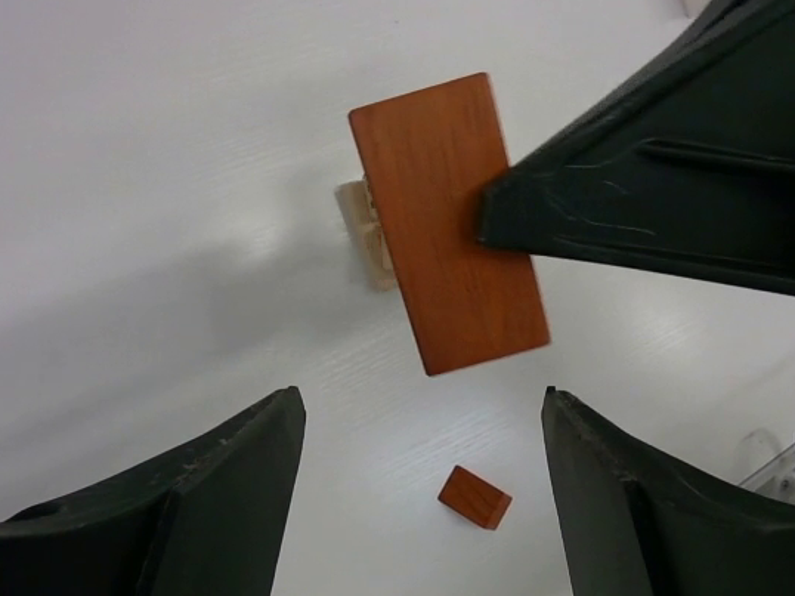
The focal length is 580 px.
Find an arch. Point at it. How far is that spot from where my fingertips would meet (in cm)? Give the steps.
Where the fingertips would meet: pixel (419, 399), depth ≈ 14.9 cm
Arch: pixel (447, 221), depth ≈ 12.3 cm
Forward = object depth − fingertip depth = 12.3 − 14.9 = -2.6 cm
Right of the fingertips ≈ 0.7 cm
Down from the fingertips ≈ -4.1 cm
Total distance = √(forward² + right² + down²) = √((-2.6)² + 0.7² + (-4.1)²) = 4.9 cm
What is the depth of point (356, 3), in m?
0.39
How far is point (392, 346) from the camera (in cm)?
41.0
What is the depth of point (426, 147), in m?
0.12
